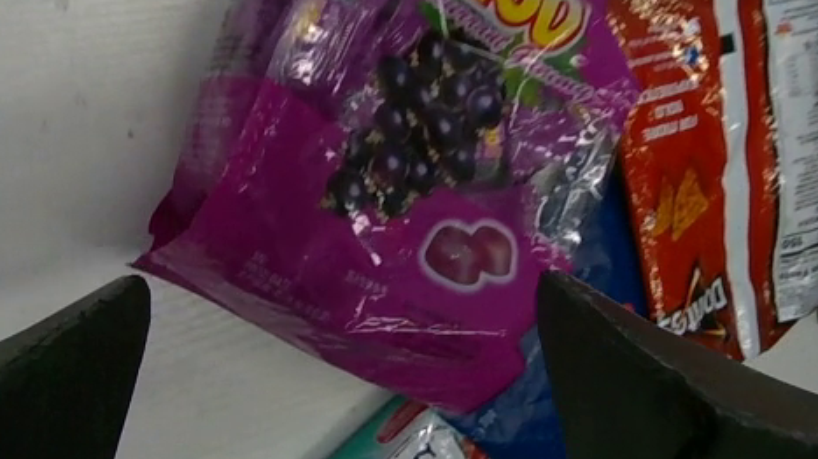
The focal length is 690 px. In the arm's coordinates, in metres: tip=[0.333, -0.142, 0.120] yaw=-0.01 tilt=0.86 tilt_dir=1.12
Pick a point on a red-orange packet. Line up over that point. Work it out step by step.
Red-orange packet: at (717, 6)
Where the gripper would land: (284, 248)
Error right in the image ≈ 0.218 m
Error up in the image ≈ 0.085 m
Image right, in the arm's axes = (cos(yaw), sin(yaw)) = (cos(-0.01), sin(-0.01)) = (1.000, -0.010)
Image up, in the arm's axes = (-sin(yaw), cos(yaw)) = (0.010, 1.000)
Move = error right × image right + error up × image up = 0.218 × (1.000, -0.010) + 0.085 × (0.010, 1.000) = (0.219, 0.083) m
Goal = tip + move = (0.333, -0.142) + (0.219, 0.083) = (0.552, -0.059) m
Distance to move = √(0.219² + 0.083²) = 0.234 m
Lined up before the move (within 0.02 m)? 0.234 ≥ 0.02, so no
